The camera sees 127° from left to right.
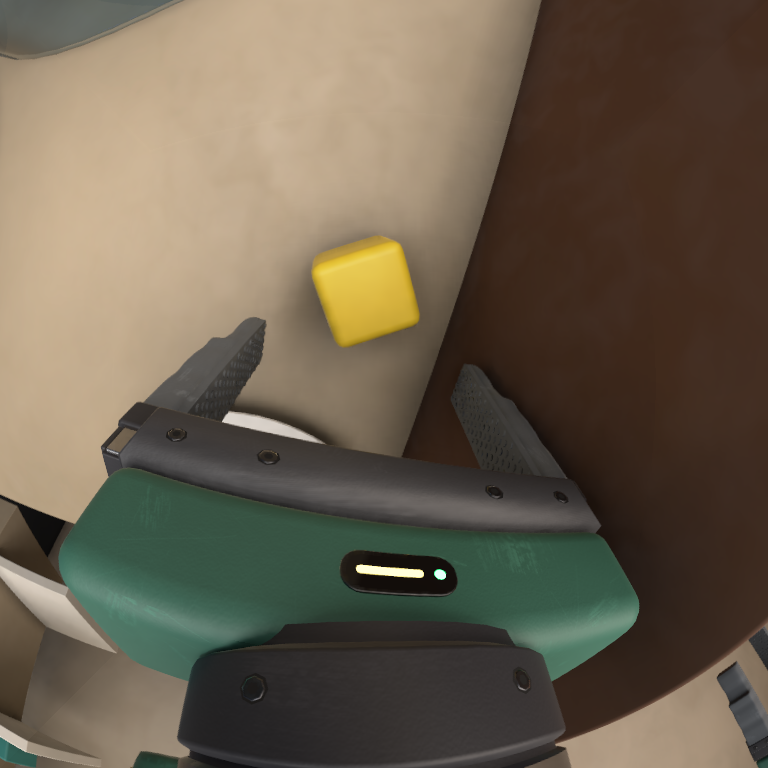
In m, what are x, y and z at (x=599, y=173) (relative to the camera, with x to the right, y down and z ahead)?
(0.091, -0.089, 0.107)

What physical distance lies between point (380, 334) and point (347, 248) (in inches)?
2.04

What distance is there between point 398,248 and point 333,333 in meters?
0.06

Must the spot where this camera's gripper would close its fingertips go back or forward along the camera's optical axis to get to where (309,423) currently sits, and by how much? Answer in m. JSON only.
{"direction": "forward", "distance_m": 0.077}

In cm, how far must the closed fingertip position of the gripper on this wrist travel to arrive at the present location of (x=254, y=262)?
9.7

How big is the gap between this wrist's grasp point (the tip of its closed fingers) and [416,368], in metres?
0.08

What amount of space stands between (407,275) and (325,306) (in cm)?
4.4

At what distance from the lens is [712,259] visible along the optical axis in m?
0.06

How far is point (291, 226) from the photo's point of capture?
7.61 inches

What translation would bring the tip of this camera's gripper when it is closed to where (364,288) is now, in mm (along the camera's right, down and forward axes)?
(2, -35, -19)

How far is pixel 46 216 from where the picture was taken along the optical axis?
0.14 m

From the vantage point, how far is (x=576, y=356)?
120 mm

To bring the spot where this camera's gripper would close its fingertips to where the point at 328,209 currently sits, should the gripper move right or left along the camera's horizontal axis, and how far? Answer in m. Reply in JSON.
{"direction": "left", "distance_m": 0.023}

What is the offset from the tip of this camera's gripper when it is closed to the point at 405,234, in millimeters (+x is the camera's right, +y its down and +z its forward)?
(25, -84, 23)

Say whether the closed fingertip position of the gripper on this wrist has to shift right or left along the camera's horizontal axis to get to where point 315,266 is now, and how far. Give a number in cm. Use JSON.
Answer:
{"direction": "left", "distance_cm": 2.2}

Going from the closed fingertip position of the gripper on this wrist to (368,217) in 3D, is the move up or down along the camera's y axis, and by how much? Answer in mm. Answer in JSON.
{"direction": "up", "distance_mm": 92}

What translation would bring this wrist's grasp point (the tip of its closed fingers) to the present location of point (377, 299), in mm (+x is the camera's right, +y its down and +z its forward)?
(8, -30, -15)

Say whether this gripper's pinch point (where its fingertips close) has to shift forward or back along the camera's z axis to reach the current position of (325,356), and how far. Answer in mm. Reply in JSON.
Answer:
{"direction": "forward", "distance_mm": 53}

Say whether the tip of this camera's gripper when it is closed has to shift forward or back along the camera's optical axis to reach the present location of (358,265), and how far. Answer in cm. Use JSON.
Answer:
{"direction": "back", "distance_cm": 2.5}

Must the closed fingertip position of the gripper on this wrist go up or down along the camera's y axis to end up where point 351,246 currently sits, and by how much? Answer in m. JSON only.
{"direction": "up", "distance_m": 0.065}
